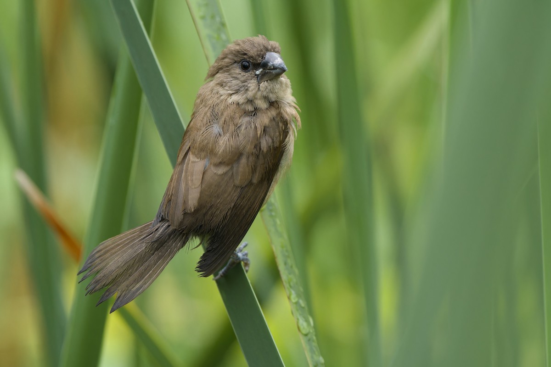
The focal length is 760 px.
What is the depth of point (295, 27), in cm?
26.3
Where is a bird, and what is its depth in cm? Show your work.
Pixel: (210, 173)
Endpoints: (111, 312), (283, 63)
Size in the image = √((283 - 111)² + (312 - 63)²) = 303 px
Real size ≈ 9.1 cm
Distance = focal length × real size / size in the image = 760 × 9.1 / 303 = 22.8 cm
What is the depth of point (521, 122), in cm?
13.0
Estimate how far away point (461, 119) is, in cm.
13.2
